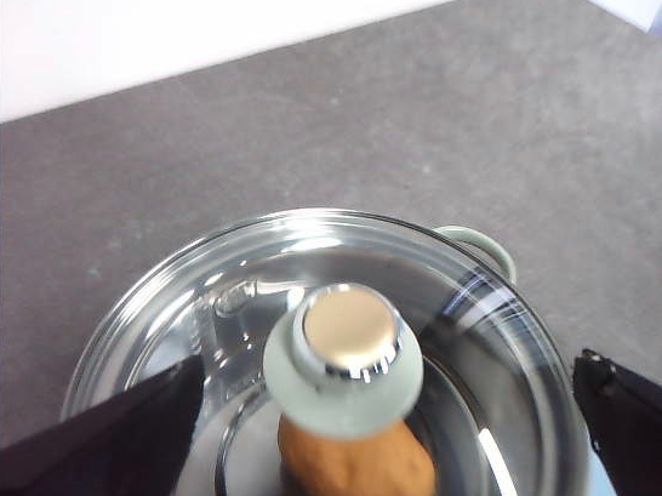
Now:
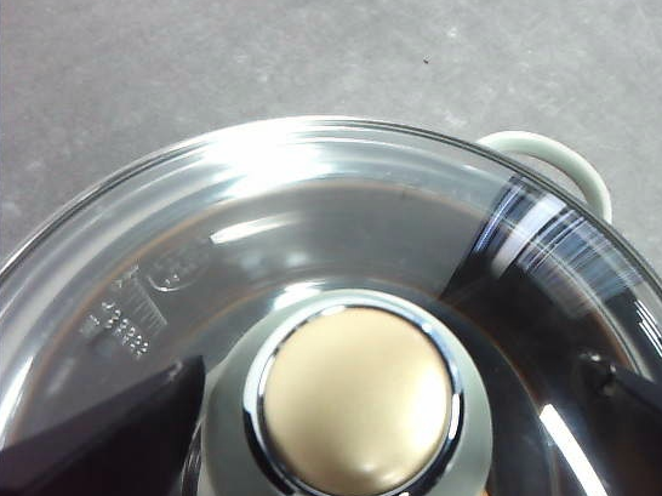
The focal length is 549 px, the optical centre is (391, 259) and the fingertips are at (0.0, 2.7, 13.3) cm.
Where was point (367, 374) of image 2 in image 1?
[355, 317]
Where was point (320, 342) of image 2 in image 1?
[333, 303]
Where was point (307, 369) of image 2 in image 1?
[325, 314]
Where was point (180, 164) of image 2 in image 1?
[244, 232]
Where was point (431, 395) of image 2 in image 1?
[385, 328]
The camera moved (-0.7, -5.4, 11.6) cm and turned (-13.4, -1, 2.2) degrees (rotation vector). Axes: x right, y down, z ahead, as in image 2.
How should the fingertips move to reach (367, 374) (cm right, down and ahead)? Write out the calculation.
Same point in image 1: (355, 317)
Lens distortion: small
Without the rotation = (355, 317) rotated by (13.4, 1, -2.2) degrees = (364, 189)
Parallax in y = 189 - 374 = -185 px
Pixels from centre = 189 - 259 = -70 px
Depth = (focal length × move down - pixels from centre × move ahead) / parallax = (549 × (-5.4) - (-70) × 11.6) / (-185) = (-2964.6 - (-812)) / (-185) = -2152.6 / (-185) = 11.6 cm
Right of the camera = (x - centre x) × depth / focal length = (367 - 391) × 11.6 / 549 = -0.5 cm
Down from the camera = (y - centre y) × depth / focal length = (374 - 259) × 11.6 / 549 = 2.4 cm
From the fingertips = (right, down, depth) - fingertips = (-0.5, 2.4, 11.6) - (0.0, 2.7, 13.3) = (-0.5, -0.3, -1.7) cm
Would the fingertips close on that exact spot? yes
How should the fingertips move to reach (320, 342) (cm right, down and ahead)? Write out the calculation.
Same point in image 1: (333, 303)
Lens distortion: small
Without the rotation = (333, 303) rotated by (13.4, 1, -2.2) degrees = (342, 176)
Parallax in y = 176 - 342 = -166 px
Pixels from centre = 176 - 259 = -83 px
Depth = (focal length × move down - pixels from centre × move ahead) / parallax = (549 × (-5.4) - (-83) × 11.6) / (-166) = (-2964.6 - (-962.8)) / (-166) = -2001.8 / (-166) = 12.1 cm
Right of the camera = (x - centre x) × depth / focal length = (320 - 391) × 12.1 / 549 = -1.6 cm
Down from the camera = (y - centre y) × depth / focal length = (342 - 259) × 12.1 / 549 = 1.8 cm
From the fingertips = (right, down, depth) - fingertips = (-1.6, 1.8, 12.1) - (0.0, 2.7, 13.3) = (-1.6, -0.9, -1.2) cm
Would the fingertips close on that exact spot? maybe
